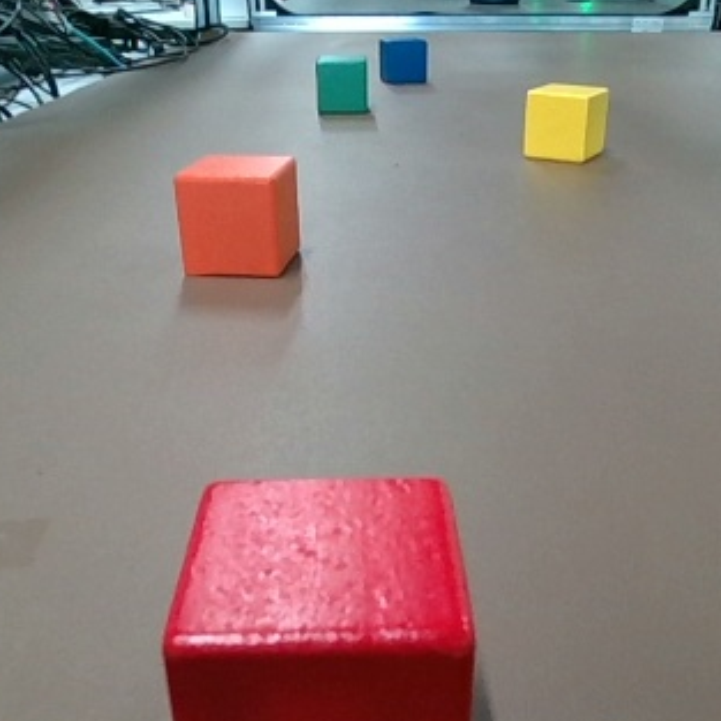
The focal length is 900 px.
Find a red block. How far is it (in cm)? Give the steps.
Location: (321, 613)
Opposite edges: (167, 669), (473, 662)
Span in pixels = sqrt((473 - 167)^2 + (669 - 662)^2) = 306 px
Actual span ≈ 4.8 cm
Distance from the camera = focal length * actual span / span in pixels = 900 * 4.8 / 306 = 14.1 cm
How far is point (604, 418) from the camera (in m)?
0.306
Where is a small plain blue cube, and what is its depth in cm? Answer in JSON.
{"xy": [404, 54], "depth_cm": 106.9}
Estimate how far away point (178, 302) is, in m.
0.408
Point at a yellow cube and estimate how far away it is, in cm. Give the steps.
Location: (563, 116)
Opposite edges: (525, 119), (605, 126)
Span in pixels = sqrt((605 - 525)^2 + (126 - 119)^2) = 80 px
Actual span ≈ 6.1 cm
Distance from the camera = focal length * actual span / span in pixels = 900 * 6.1 / 80 = 68.6 cm
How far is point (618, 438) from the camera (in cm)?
29.4
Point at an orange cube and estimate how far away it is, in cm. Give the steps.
Location: (236, 199)
Opposite edges: (178, 215), (298, 215)
Span in pixels = 298 - 178 = 120 px
Actual span ≈ 5.8 cm
Distance from the camera = focal length * actual span / span in pixels = 900 * 5.8 / 120 = 43.5 cm
